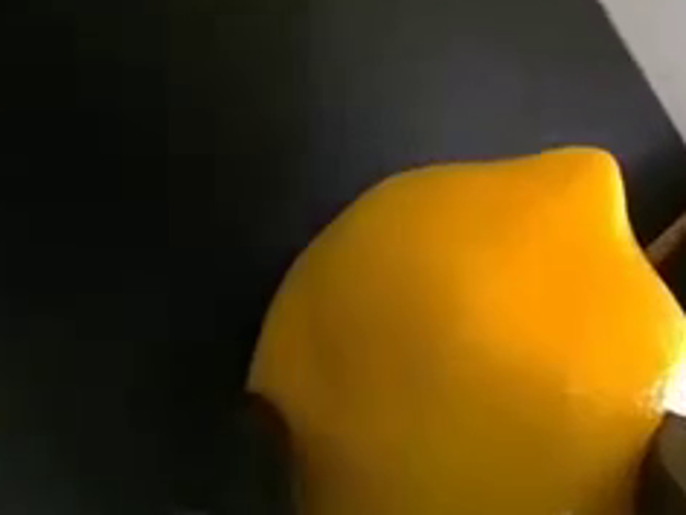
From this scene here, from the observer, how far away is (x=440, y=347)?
9.4 cm

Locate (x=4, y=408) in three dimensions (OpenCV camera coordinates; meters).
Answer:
(-0.047, 0.021, 0.136)

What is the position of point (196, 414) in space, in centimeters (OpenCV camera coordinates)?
(-2.2, 2.4, 14.6)

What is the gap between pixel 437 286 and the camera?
0.313 ft

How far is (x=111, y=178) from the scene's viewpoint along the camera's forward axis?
126 mm

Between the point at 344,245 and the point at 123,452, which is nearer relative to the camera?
the point at 344,245

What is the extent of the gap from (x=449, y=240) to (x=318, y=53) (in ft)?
0.133

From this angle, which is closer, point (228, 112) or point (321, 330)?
point (321, 330)

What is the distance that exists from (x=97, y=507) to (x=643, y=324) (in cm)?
9.2

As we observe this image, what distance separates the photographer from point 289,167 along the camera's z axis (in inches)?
5.22

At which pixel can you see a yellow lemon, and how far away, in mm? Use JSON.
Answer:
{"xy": [472, 411], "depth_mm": 93}

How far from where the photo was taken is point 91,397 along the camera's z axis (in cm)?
13.9

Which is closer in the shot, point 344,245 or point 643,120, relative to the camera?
point 344,245

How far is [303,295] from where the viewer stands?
0.347ft

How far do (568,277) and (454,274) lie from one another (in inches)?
0.47

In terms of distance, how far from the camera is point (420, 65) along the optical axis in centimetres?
13.2

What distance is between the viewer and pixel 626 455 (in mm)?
95
